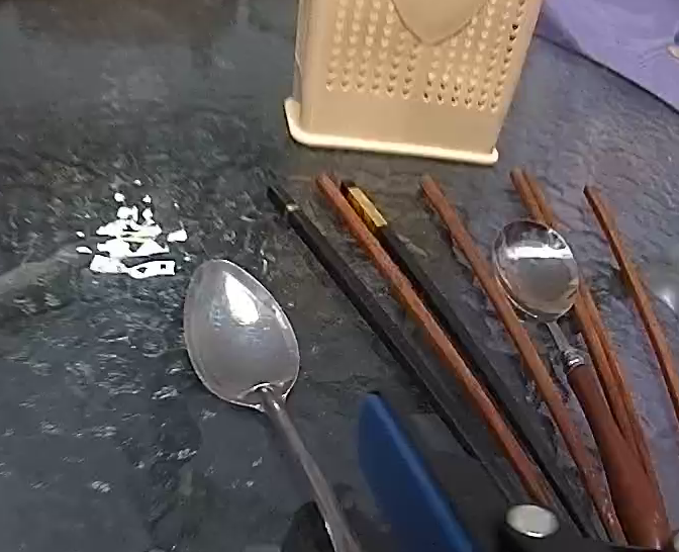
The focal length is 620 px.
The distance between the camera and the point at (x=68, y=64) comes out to 39.9 cm.
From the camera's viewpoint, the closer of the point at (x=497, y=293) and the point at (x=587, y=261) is the point at (x=497, y=293).
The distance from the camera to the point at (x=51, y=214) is 26.0 cm.
